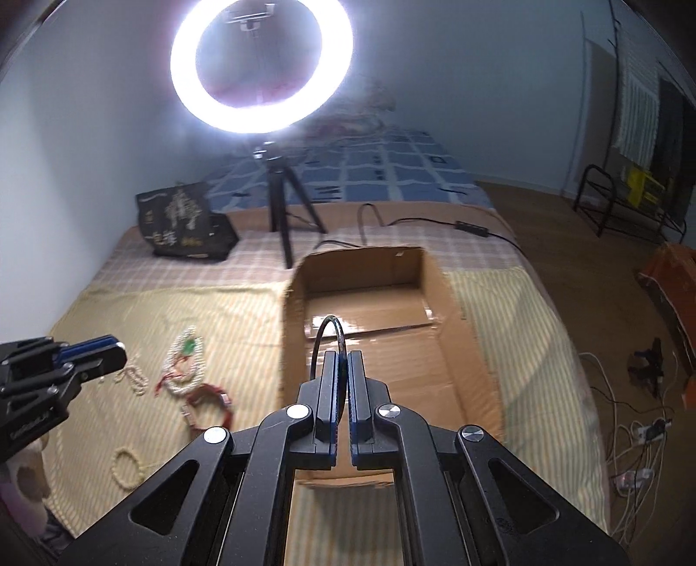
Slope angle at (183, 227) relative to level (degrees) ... 71
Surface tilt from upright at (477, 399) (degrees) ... 9
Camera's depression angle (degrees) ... 42
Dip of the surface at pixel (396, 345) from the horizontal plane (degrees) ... 2
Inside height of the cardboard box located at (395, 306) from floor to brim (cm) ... 5.5
